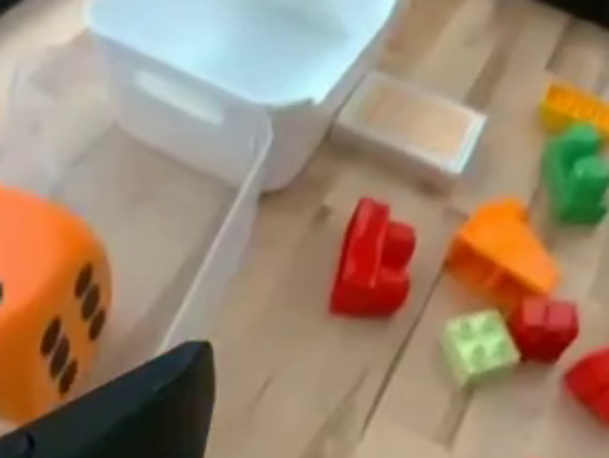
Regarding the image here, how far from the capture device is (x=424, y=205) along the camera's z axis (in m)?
0.442

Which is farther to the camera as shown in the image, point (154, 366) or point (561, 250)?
point (561, 250)

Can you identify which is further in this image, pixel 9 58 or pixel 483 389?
pixel 9 58

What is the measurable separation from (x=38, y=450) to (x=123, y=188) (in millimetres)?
365

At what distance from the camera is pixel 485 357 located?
1.149 ft

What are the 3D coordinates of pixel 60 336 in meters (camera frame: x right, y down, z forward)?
(-0.102, 0.046, 0.299)

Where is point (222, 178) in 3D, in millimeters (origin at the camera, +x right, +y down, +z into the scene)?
(-49, -31, 432)

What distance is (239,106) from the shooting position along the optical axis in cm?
37.5

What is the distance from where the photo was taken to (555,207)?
1.474 ft

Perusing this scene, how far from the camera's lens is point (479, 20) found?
1.910 ft

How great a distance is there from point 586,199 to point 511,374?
138 mm

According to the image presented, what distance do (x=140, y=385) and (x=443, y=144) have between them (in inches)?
15.35

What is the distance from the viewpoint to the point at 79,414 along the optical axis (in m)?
0.081

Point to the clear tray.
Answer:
(205, 262)

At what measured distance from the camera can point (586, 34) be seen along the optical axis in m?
0.591

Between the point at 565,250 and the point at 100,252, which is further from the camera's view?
the point at 565,250

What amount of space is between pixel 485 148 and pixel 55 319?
0.316 m

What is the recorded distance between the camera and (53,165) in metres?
0.431
